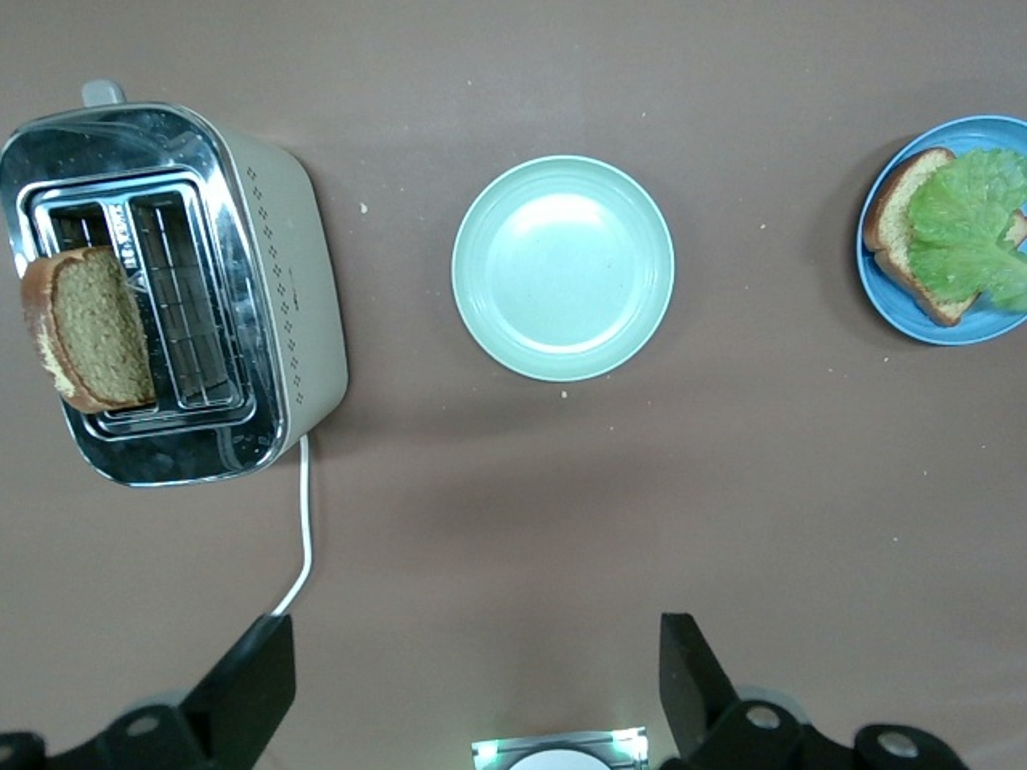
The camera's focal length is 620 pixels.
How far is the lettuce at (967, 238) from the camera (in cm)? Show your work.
Actual size ~ 12.1 cm
Opposite edges: (967, 153), (967, 297)
Size in the image = 297 - 153 = 144 px
Distance from the camera = focal length * actual size / size in the image = 620 * 12.1 / 144 = 52.1 cm
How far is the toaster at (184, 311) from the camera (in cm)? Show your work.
Actual size ~ 24.5 cm
Opposite edges: (133, 103), (226, 477)
Size in the image = sqrt((226 - 133)**2 + (477 - 103)**2) = 385 px
Distance from the camera = focal length * actual size / size in the image = 620 * 24.5 / 385 = 39.5 cm
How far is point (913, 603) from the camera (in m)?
0.654
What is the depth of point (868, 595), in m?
0.651
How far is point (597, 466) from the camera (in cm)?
62.0
